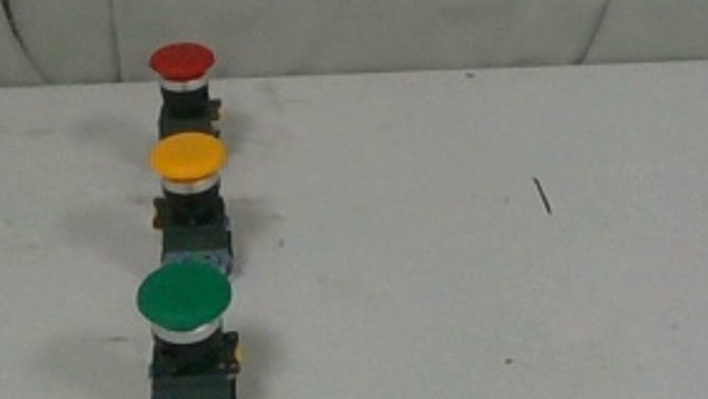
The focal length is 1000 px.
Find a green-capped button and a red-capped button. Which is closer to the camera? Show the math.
Green-capped button: pixel (182, 294), depth ≈ 41.0 cm
Red-capped button: pixel (182, 61), depth ≈ 58.3 cm
Compare the depths: 41.0 < 58.3
Closer: green-capped button
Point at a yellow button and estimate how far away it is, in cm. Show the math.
Position in the image: (187, 156)
Edge pixels: (151, 158), (227, 158)
Span in pixels = 227 − 151 = 76 px
True span ≈ 3.7 cm
Depth = focal length × true span / span in pixels = 1000 × 3.7 / 76 = 48.7 cm
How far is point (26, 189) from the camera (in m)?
0.610
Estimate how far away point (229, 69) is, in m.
0.716
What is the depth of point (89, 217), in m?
0.585
